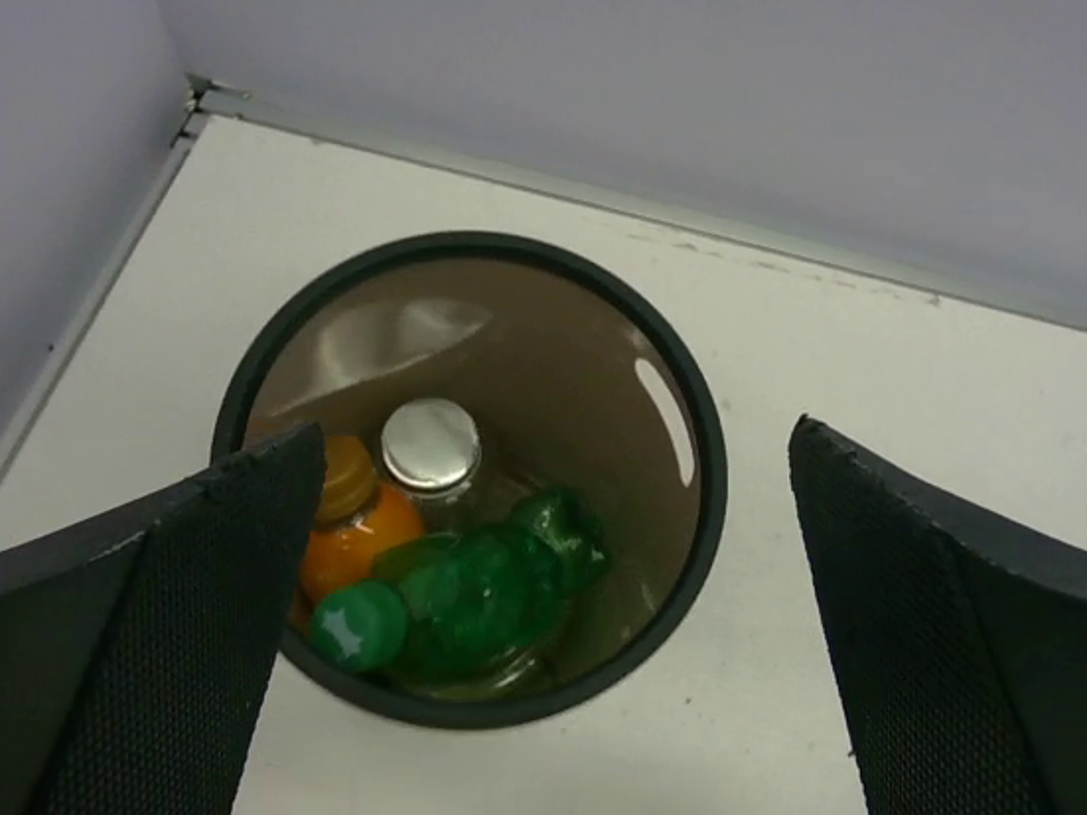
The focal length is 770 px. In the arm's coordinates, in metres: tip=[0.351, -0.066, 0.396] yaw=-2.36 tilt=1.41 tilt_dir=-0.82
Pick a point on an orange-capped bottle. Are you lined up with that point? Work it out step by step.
Orange-capped bottle: at (352, 541)
Where the gripper would land if lowered vertically: (458, 716)
Offset right in the image ≈ -0.060 m
Offset up in the image ≈ 0.055 m
Image right, in the arm's axes = (cos(yaw), sin(yaw)) = (cos(-2.36), sin(-2.36)) = (-0.710, -0.704)
Image up, in the arm's axes = (-sin(yaw), cos(yaw)) = (0.704, -0.710)
Move = offset right * image right + offset up * image up = -0.060 * (-0.710, -0.704) + 0.055 * (0.704, -0.710) = (0.081, 0.003) m
Target = tip + move = (0.351, -0.066) + (0.081, 0.003) = (0.432, -0.063) m
Length of the move = sqrt(0.081^2 + 0.003^2) = 0.081 m
Lined up (within 0.02 m)? 0.081 >= 0.02, so no
